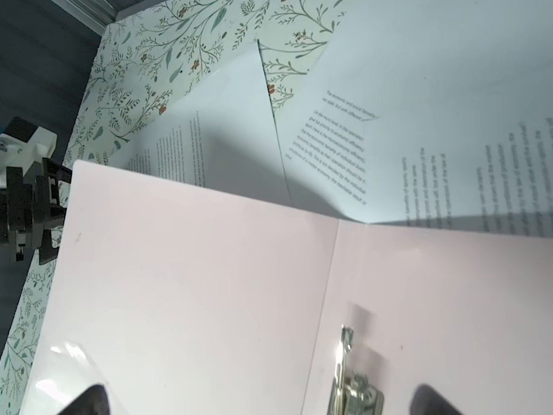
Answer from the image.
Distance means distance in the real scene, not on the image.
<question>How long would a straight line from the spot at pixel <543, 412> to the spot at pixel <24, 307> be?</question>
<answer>70 cm</answer>
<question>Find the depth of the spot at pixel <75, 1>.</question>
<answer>62 cm</answer>
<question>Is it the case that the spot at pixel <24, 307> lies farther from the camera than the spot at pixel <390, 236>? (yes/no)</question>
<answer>yes</answer>
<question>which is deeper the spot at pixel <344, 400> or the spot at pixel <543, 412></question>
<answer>the spot at pixel <344, 400></answer>
